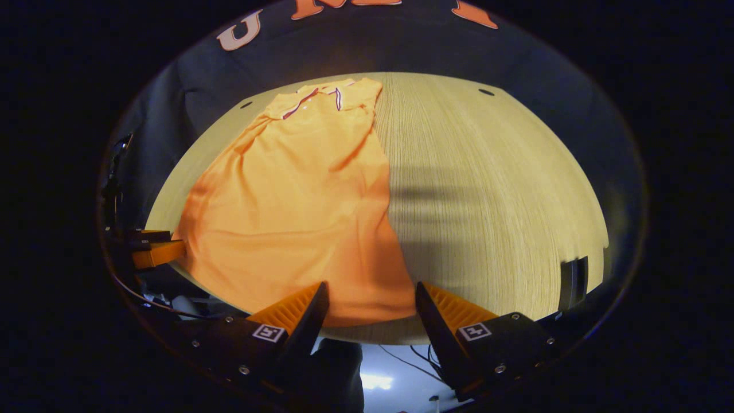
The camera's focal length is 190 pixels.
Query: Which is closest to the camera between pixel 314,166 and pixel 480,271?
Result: Looking at pixel 314,166 and pixel 480,271, what sits nearer the lens is pixel 480,271.
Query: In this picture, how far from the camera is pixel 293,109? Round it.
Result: The camera sees pixel 293,109 at a depth of 31 cm.
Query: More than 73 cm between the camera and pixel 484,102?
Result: No.
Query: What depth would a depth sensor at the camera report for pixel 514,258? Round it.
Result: The camera is separated from pixel 514,258 by 13 cm.
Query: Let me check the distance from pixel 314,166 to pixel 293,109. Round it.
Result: The estimated distance from pixel 293,109 to pixel 314,166 is 23 cm.
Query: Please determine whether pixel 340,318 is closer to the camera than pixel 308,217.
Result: Yes.
